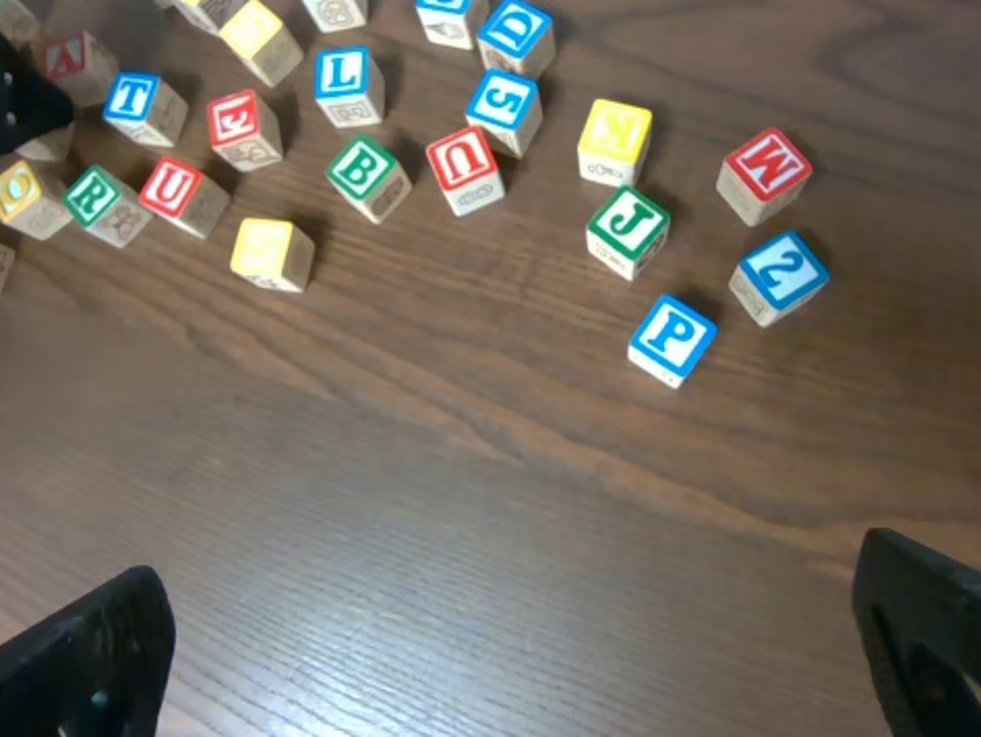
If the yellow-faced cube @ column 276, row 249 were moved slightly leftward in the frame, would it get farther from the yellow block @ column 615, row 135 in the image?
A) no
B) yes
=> B
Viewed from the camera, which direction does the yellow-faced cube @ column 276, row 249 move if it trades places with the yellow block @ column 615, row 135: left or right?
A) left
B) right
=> B
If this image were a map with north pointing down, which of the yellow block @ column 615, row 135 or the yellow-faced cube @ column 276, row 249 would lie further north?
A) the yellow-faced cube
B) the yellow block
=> A
